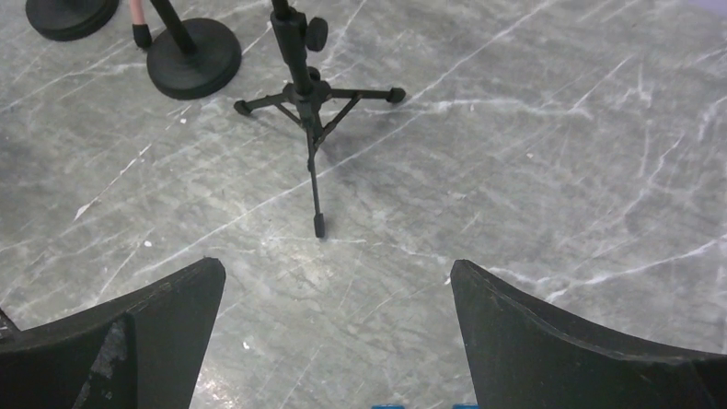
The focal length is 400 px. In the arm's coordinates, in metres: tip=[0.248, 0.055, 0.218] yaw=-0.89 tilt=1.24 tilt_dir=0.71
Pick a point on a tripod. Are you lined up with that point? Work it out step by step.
Tripod: pixel (308, 92)
Spot straight below the gripper: (364, 330)
Gap right in the image ≈ -0.039 m
Gap up in the image ≈ 0.184 m
Image right, in the arm's axes = (cos(yaw), sin(yaw)) = (cos(-0.89), sin(-0.89)) = (0.629, -0.777)
Image up, in the arm's axes = (-sin(yaw), cos(yaw)) = (0.777, 0.629)
Move = gap right * image right + gap up * image up = -0.039 * (0.629, -0.777) + 0.184 * (0.777, 0.629) = (0.118, 0.146) m
Target = tip + move = (0.248, 0.055) + (0.118, 0.146) = (0.366, 0.201) m
Distance to move = sqrt(0.118^2 + 0.146^2) = 0.188 m
Lined up (within 0.02 m)? 0.188 >= 0.02, so no
